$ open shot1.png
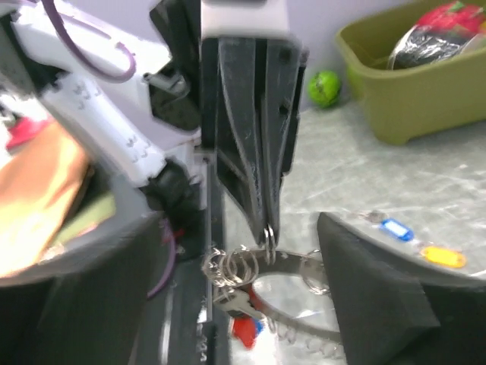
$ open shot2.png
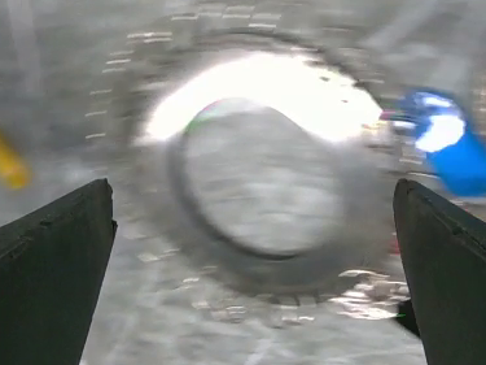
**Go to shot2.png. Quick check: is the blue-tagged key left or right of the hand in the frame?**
Right.

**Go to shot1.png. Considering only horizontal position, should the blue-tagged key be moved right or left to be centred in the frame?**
Left.

